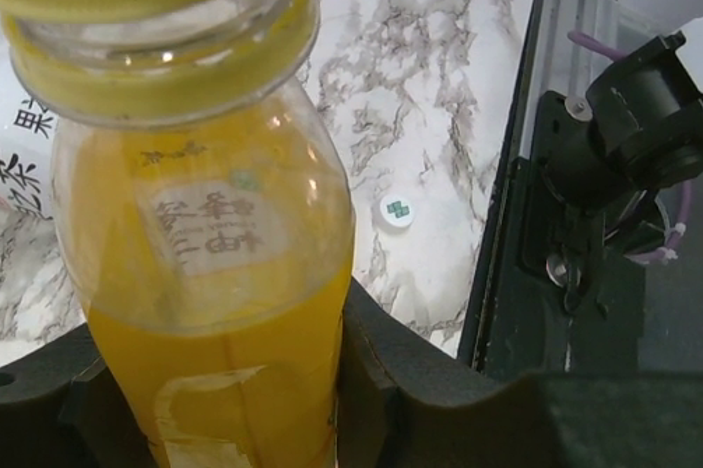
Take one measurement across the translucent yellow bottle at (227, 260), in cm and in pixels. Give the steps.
Actual size ≈ 4.3 cm
Edges: (78, 296), (352, 230)
Apparent size = √((352 - 78)² + (296 - 230)²) = 282 px
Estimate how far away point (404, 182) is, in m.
0.44
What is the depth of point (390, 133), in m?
0.46
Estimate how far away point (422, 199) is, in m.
0.44
